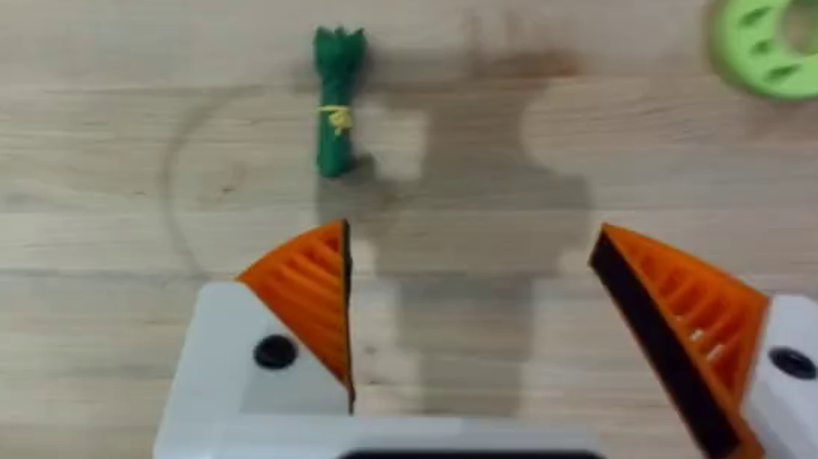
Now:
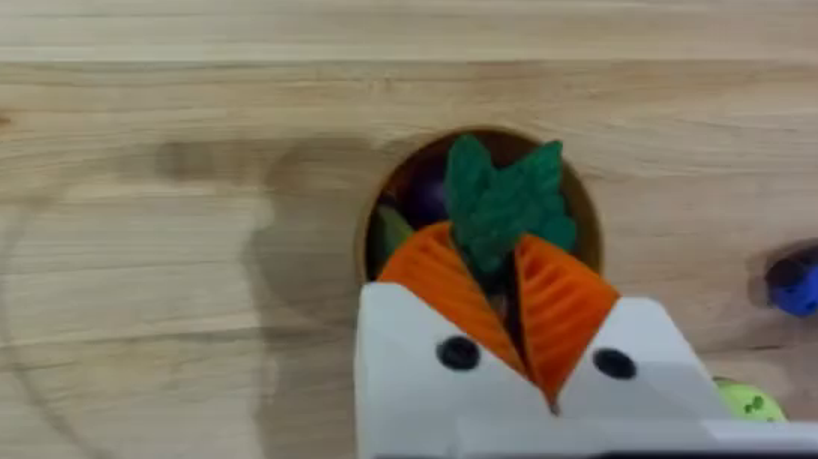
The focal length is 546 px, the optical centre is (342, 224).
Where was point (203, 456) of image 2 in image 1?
[207, 3]
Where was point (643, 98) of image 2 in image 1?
out of view
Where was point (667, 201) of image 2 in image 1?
out of view
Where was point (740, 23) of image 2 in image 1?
out of view
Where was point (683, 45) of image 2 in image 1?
out of view
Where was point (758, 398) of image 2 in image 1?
out of view
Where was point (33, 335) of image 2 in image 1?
out of view
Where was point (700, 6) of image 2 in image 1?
out of view
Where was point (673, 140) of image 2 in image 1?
out of view
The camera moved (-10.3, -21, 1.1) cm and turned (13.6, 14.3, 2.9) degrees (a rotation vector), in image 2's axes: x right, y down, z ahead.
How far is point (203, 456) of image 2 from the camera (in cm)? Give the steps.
In image 1: (207, 3)
Lens distortion: small
Corrected for the turn = (207, 3) rotated by (-13.6, -14.3, -2.9) degrees = (55, 140)
Shift in y = 140 − 456 = -316 px
Pixels from centre = 140 − 224 = -84 px
Depth = (focal length × move down − pixels from centre × move ahead) ÷ shift = (546 × (-21) − (-84) × 1.1) ÷ (-316) = (-11466 − (-92.4)) ÷ (-316) = -11373.6 ÷ (-316) = 36.0 cm
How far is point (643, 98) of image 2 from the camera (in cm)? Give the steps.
In image 1: out of view, so can't triangulate
Depth ≈ 42.7 cm
